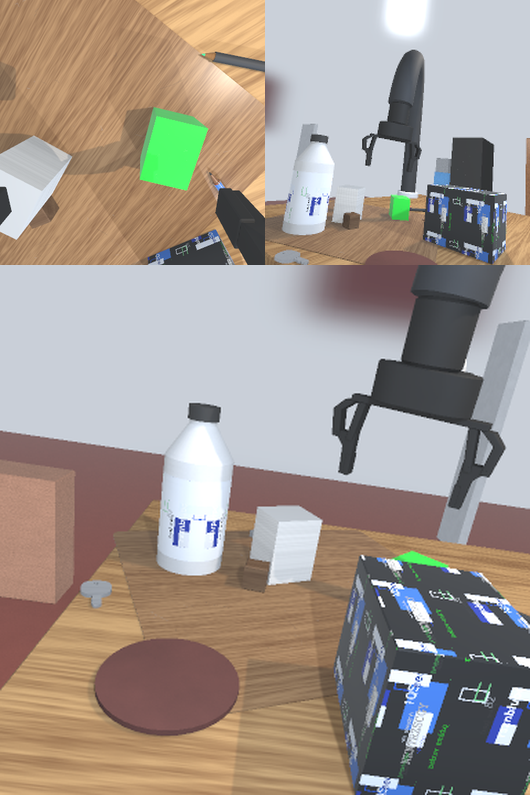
**What's the gripper-frame vertical offset between the gripper's line and the pen at column 259, row 65?
(A) 6 cm down
(B) 6 cm up**
(B) 6 cm up

**how far till the fingertips are even with the pen at column 259, row 65
(A) 10 cm
(B) 22 cm
(C) 5 cm**
(A) 10 cm

**What distance lies between the block at column 171, row 148 and the tips of the gripper?
(A) 4 cm
(B) 7 cm**
(B) 7 cm

**What lateral offset do the fingertips have to make up to be aligned with the pen at column 259, row 65?
(A) 12 cm to the right
(B) 12 cm to the left**
(A) 12 cm to the right

